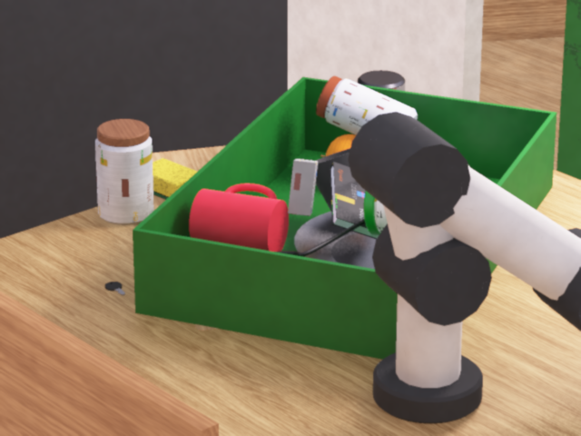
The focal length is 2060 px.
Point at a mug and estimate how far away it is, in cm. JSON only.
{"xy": [240, 218], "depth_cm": 271.9}
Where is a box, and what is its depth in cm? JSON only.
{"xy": [302, 187], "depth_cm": 275.4}
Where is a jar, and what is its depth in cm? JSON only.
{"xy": [124, 172], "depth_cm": 290.0}
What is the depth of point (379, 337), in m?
2.565
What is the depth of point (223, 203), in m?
2.736
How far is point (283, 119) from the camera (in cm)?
307.9
